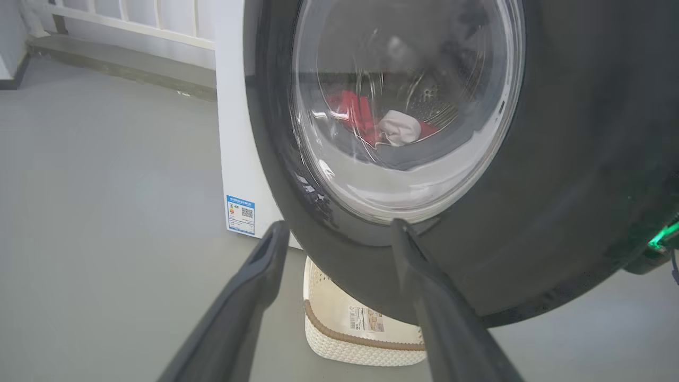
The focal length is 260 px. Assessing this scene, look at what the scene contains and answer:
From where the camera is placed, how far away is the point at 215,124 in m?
1.000

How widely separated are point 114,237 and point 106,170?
273 mm

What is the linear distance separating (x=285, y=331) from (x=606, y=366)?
2.478 ft

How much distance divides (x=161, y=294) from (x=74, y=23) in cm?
138.7

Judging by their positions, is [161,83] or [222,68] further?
[161,83]

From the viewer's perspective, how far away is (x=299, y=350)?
48.5 centimetres

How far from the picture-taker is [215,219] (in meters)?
0.688

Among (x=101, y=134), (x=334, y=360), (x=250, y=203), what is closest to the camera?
(x=334, y=360)

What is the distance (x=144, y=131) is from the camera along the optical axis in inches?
34.95

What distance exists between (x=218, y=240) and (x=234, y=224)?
5.6 centimetres

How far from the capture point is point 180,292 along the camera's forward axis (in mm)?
524

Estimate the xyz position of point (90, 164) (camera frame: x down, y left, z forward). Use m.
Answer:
(-0.063, 0.736, 0.739)

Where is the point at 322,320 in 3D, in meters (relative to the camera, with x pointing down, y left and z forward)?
(0.279, 0.034, 0.531)

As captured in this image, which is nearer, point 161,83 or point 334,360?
point 334,360

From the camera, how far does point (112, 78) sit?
1.112m

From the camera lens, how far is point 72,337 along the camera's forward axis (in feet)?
1.373

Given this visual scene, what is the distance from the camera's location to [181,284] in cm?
53.7

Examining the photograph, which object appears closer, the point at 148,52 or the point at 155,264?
the point at 155,264

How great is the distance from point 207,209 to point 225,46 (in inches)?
17.84

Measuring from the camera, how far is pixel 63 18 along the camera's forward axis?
1.050m

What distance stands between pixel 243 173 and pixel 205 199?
0.886 feet

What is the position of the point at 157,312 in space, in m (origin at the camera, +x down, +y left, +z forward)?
(0.243, 0.347, 0.484)

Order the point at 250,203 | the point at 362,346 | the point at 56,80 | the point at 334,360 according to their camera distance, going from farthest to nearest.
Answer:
the point at 56,80 → the point at 250,203 → the point at 334,360 → the point at 362,346
